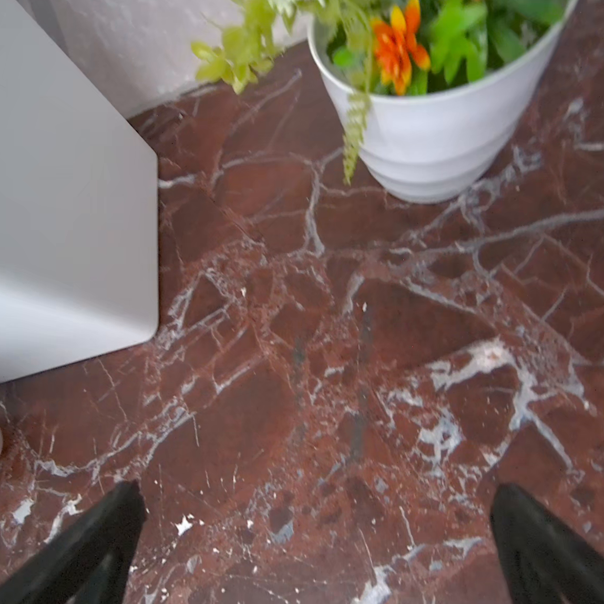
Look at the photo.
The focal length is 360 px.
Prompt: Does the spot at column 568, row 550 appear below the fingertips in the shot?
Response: yes

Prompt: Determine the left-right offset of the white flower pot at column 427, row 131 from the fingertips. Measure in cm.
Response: 6.0 to the right

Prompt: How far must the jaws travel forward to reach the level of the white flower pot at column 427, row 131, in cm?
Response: 13.1

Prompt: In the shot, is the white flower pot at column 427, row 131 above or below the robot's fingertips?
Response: above

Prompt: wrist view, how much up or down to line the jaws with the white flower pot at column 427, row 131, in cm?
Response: 7.6 up

